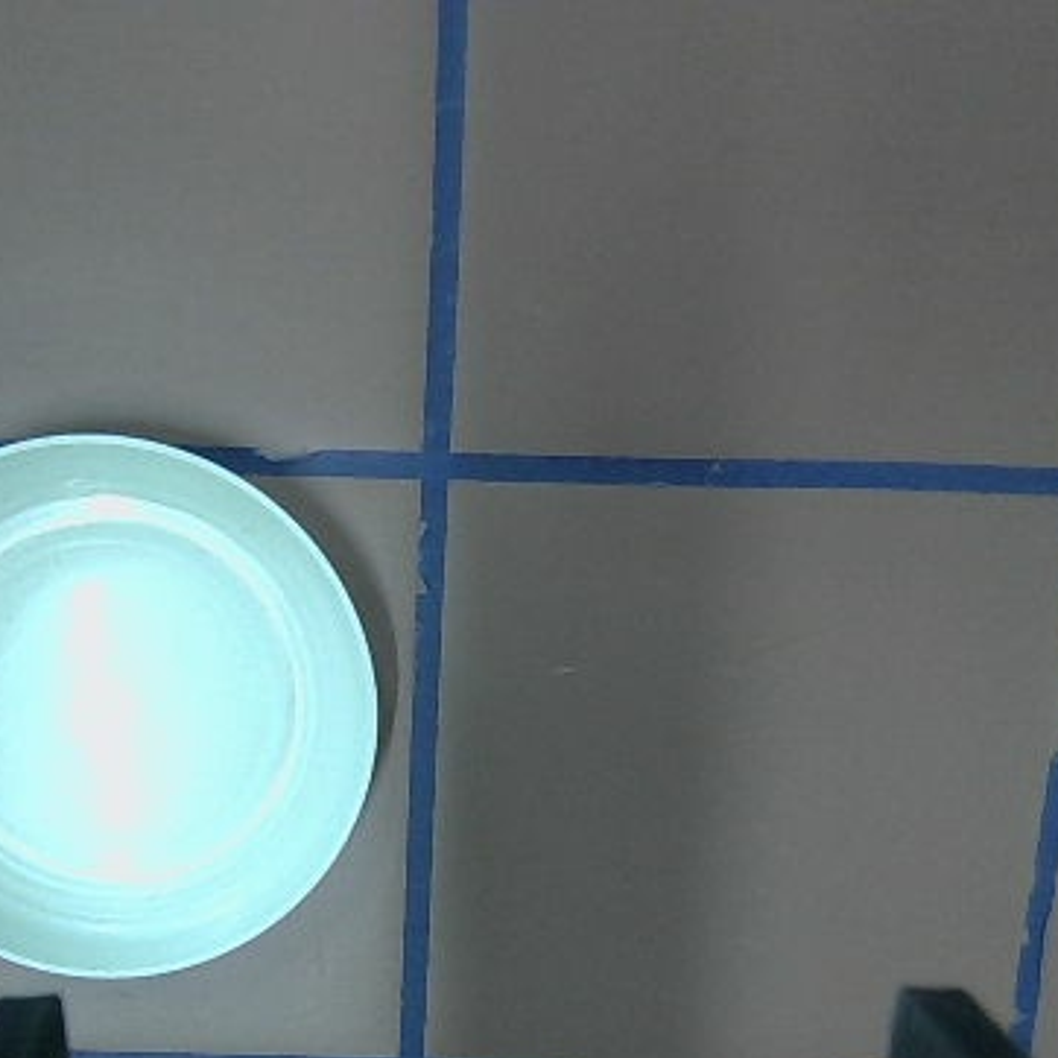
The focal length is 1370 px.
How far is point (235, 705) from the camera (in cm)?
49.9
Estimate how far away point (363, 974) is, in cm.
53.0
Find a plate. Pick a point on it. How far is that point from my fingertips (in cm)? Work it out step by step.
Where the fingertips would meet: at (475, 1028), depth ≈ 15.9 cm
Plate: at (103, 708), depth ≈ 50.1 cm
Ahead = object depth - fingertip depth = 50.1 - 15.9 = 34.2 cm
Right of the fingertips ≈ -11.2 cm
Down from the fingertips ≈ -3.4 cm
Distance = sqrt(ahead^2 + right^2 + down^2) = sqrt(34.2^2 + (-11.2)^2 + (-3.4)^2) = 36.1 cm
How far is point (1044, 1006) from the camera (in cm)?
53.0
